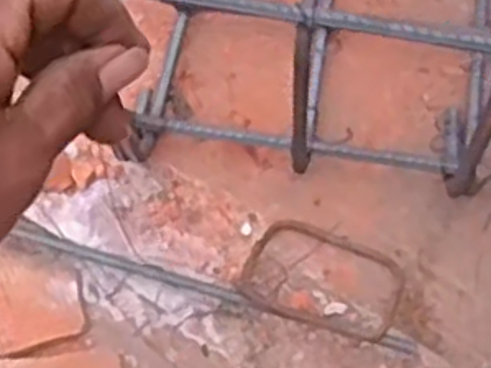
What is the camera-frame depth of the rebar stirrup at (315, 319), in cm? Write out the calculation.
Opposite edges: (247, 255), (399, 307)
Real span across the line of sight: about 11.2 cm
Span in pixels = sqrt((399 - 247)^2 + (307 - 255)^2) = 161 px
Focal length: about 990 px
Distance from the camera = focal length * real span / span in pixels = 990 * 11.2 / 161 = 68.9 cm
